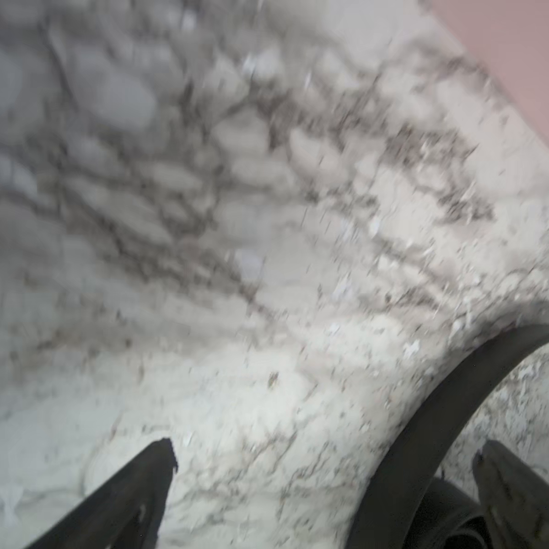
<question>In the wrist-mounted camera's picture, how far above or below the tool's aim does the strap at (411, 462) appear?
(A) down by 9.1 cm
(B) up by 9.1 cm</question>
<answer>A</answer>
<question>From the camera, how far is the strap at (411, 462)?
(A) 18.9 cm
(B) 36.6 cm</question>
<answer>A</answer>
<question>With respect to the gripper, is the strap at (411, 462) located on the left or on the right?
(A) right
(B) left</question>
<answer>A</answer>
